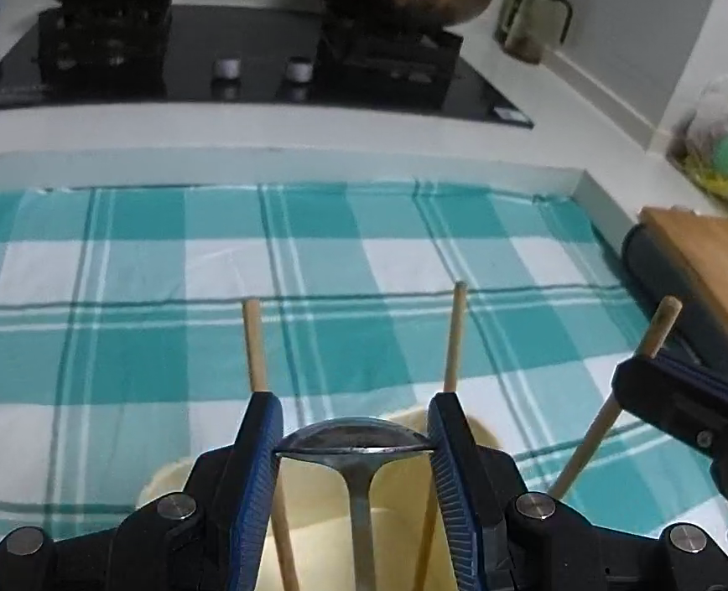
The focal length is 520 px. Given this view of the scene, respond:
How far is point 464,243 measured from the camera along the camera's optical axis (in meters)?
0.537

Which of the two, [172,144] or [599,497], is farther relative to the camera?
[172,144]

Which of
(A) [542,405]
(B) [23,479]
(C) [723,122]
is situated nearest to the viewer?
(B) [23,479]

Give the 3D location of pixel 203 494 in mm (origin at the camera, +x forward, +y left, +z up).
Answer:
(81, 27, -34)

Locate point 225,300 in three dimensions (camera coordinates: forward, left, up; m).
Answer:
(0.411, 0.113, -0.004)

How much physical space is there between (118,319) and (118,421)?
9.1 centimetres

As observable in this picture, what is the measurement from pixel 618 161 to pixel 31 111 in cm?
77.5

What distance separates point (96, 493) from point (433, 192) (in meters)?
0.461

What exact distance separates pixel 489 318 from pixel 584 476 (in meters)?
0.169

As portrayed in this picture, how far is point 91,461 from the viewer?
11.36 inches

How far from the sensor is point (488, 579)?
0.065 m

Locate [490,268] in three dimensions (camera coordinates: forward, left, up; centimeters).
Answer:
(51.7, -12.9, 2.7)

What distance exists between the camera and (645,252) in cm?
52.5

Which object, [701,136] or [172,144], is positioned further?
[701,136]

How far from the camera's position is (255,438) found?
3.88 inches

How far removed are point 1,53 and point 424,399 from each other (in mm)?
737

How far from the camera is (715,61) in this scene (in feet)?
2.111

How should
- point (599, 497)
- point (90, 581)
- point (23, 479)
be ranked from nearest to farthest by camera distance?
point (90, 581)
point (23, 479)
point (599, 497)

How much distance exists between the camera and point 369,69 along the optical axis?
693 mm

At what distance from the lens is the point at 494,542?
0.225 feet

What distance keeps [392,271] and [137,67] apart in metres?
0.417

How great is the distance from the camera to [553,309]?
0.492 metres

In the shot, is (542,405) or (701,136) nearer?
(542,405)
